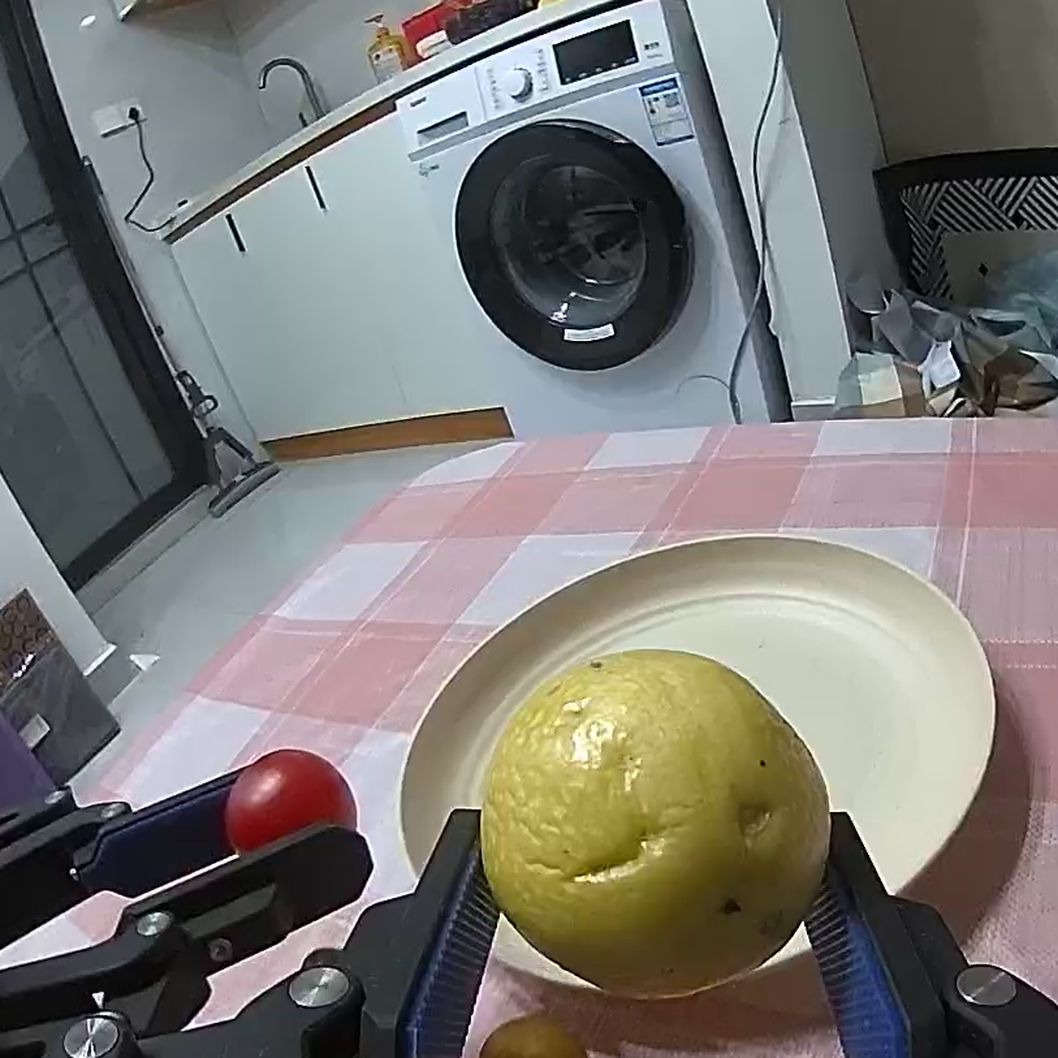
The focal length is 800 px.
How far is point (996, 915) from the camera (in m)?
0.194
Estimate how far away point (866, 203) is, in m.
1.768
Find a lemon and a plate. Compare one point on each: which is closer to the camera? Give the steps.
Lemon: pixel (651, 806), depth ≈ 9.0 cm
Plate: pixel (854, 647), depth ≈ 28.7 cm
Compare the depths: 9.0 < 28.7
Closer to the camera: lemon
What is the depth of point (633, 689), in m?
0.100
